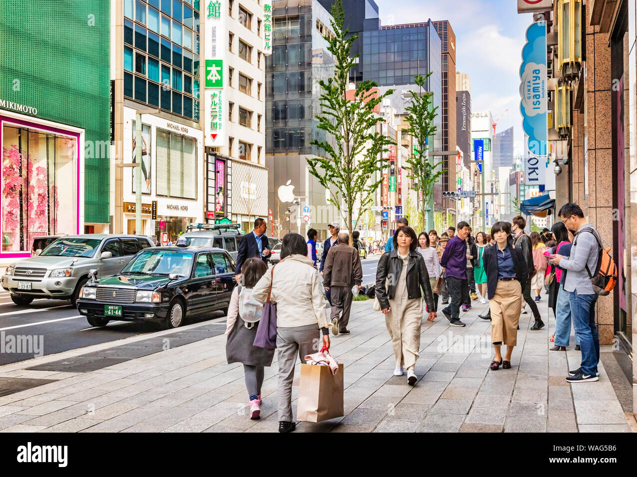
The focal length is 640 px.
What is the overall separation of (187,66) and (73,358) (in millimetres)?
40490

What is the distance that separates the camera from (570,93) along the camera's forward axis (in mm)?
14727

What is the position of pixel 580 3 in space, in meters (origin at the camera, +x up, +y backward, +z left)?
(3.89, -10.52, -4.33)

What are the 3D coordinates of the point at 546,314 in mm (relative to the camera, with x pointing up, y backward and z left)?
(-1820, -15304, -5477)

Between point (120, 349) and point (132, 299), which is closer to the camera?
point (120, 349)

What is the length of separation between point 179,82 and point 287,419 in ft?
142

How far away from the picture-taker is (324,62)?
74877 mm

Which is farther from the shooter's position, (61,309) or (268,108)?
(268,108)

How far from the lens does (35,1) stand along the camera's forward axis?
3051 centimetres

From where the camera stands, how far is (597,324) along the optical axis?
990 cm

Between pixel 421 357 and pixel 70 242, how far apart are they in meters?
11.8

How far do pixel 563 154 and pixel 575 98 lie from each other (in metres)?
4.77

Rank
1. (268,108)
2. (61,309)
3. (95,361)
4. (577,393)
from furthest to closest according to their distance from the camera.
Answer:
(268,108) > (61,309) > (95,361) > (577,393)

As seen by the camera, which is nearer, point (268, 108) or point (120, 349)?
point (120, 349)

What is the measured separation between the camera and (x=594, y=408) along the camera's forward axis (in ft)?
20.0

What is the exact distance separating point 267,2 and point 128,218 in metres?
31.1

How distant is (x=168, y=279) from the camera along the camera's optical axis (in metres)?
12.9

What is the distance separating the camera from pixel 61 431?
18.5 feet

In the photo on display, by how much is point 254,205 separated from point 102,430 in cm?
5349

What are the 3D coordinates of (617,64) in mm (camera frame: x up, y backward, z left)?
(2469, -9004, -4231)

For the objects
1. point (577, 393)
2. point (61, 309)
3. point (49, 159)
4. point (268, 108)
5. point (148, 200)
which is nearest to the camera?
point (577, 393)

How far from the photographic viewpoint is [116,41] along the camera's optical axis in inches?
1503

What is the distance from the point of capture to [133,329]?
12.8 metres
